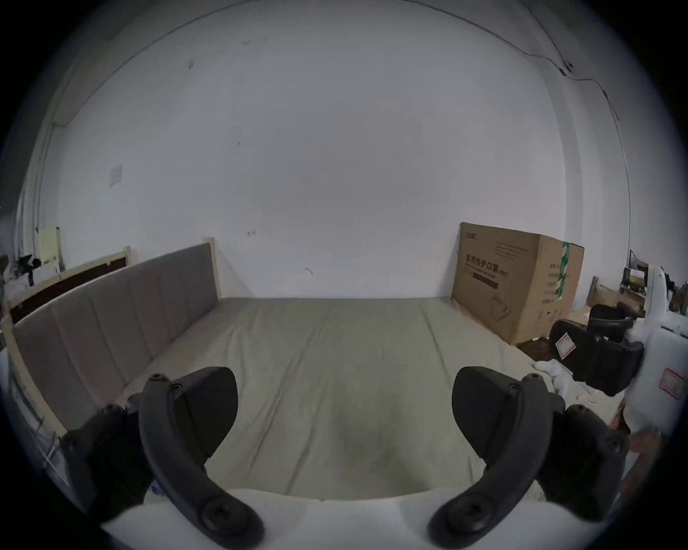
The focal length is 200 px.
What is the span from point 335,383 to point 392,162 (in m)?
1.075

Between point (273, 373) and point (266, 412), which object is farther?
point (273, 373)

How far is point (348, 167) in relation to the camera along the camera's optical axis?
987 mm

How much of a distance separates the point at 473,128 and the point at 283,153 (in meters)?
1.176

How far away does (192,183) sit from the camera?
939mm

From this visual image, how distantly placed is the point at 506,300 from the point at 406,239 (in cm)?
62.8

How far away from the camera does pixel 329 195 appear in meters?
1.029

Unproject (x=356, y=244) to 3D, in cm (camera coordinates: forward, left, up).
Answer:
(111.2, -6.8, 17.4)

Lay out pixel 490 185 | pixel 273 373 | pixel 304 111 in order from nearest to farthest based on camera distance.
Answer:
pixel 273 373, pixel 304 111, pixel 490 185

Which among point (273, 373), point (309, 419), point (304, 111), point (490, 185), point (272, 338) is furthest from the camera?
point (490, 185)

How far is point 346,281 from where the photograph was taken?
1169 mm

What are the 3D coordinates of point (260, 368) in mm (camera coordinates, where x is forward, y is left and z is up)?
(580, 272, -301)

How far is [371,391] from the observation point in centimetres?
51.7

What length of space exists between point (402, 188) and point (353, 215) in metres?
0.314

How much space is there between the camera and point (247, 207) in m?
1.016

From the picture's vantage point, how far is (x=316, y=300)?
114.6 cm

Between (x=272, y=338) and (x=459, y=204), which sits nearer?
(x=272, y=338)

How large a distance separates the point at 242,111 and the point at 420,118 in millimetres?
1046

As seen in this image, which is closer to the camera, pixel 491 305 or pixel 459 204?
pixel 491 305

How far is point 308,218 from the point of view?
1058 mm

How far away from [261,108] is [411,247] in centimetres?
121.4

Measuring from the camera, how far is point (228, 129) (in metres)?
0.865

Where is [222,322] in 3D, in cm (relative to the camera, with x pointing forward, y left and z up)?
(83.6, 57.3, -22.1)
